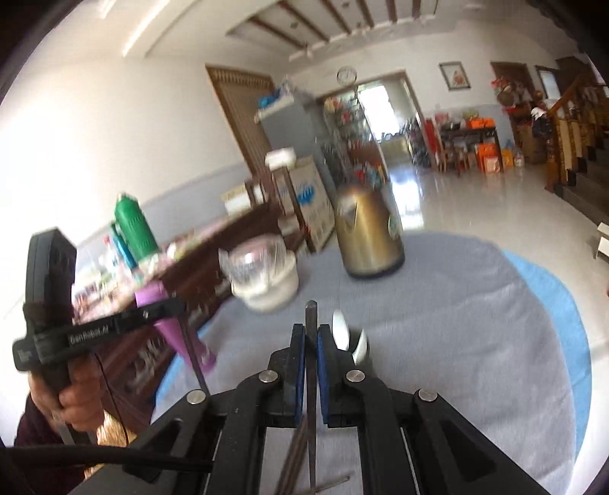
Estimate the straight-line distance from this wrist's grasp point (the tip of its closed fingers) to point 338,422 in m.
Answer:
0.066

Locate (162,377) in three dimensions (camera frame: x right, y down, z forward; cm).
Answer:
(-39.8, 29.9, 50.0)

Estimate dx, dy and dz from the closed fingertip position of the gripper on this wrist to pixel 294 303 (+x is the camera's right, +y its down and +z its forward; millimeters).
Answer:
(-34, 48, 436)

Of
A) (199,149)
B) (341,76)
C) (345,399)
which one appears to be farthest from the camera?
(341,76)

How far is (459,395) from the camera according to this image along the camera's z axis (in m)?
0.221

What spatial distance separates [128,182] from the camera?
123.0 centimetres

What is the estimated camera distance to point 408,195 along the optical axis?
2.934 metres

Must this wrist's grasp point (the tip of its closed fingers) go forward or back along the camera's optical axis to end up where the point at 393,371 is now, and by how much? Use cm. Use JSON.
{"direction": "forward", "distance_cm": 17.5}

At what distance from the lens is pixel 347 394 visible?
2.87 inches

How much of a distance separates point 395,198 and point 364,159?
4.921 ft

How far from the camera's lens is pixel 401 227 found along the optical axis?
2170mm

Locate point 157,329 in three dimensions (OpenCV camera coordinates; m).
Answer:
(-0.407, 0.163, 0.524)

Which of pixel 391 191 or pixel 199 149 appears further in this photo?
pixel 391 191

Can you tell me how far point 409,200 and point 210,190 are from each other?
7.848 ft

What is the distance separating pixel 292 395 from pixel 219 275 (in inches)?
28.68

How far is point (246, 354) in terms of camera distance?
0.461m

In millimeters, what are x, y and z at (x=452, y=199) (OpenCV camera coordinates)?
(1718, -822, 2309)

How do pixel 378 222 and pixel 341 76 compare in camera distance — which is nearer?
pixel 378 222

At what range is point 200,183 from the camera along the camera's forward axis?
6.020 ft

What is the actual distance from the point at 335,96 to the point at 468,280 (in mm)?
4583

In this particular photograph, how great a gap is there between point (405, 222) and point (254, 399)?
2433 millimetres

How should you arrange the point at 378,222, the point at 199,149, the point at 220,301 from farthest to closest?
the point at 199,149
the point at 220,301
the point at 378,222

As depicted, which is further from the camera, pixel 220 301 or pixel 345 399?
pixel 220 301

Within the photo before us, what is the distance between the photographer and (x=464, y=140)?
2904mm

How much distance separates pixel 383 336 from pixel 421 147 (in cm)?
467.7

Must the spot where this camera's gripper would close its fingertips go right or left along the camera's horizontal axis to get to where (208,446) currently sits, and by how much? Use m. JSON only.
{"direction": "left", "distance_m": 0.033}

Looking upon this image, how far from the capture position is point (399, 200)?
2.859 metres
